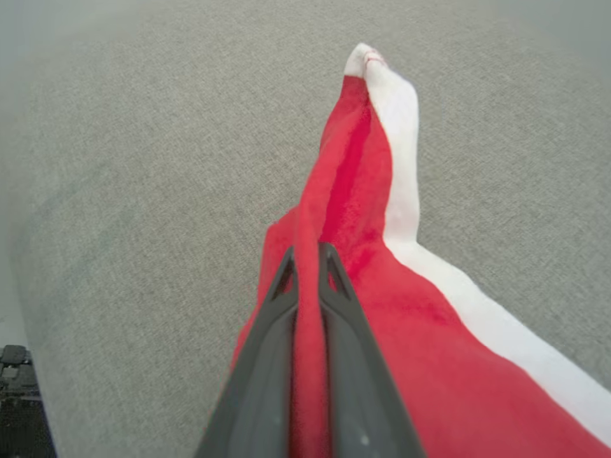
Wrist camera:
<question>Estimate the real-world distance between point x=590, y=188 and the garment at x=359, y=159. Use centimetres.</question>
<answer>approximately 15.0 cm</answer>
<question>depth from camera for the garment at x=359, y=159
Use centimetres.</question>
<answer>approximately 12.7 cm</answer>
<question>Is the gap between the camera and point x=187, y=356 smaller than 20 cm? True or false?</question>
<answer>true</answer>
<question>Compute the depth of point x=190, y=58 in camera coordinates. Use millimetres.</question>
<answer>approximately 256 mm</answer>
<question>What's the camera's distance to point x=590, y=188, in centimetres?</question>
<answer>approximately 17.7 cm</answer>
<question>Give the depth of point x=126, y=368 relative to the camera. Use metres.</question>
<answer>approximately 0.149 m</answer>
